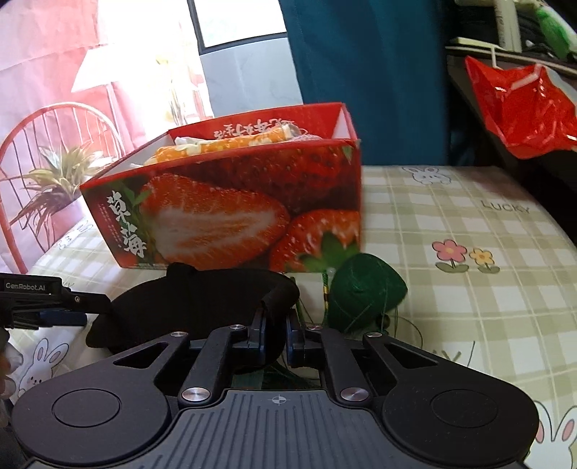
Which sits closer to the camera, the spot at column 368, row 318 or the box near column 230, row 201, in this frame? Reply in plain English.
Checking the spot at column 368, row 318 against the box near column 230, row 201, the one with less depth is the spot at column 368, row 318.
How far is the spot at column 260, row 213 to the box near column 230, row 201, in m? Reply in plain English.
The straight-line distance between the spot at column 260, row 213 and the box near column 230, row 201 is 0.027m.
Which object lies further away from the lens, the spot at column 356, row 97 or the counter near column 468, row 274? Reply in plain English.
For the spot at column 356, row 97 versus the counter near column 468, row 274, the deeper object is the spot at column 356, row 97.
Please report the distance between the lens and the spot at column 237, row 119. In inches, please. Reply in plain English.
From the viewpoint of this photo, the spot at column 237, row 119 is 15.3in away.
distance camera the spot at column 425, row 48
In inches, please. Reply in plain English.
From the viewpoint of this photo, the spot at column 425, row 48 is 11.7in away.
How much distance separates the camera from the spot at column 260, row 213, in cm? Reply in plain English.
The distance between the lens and the spot at column 260, row 213 is 22.8cm.
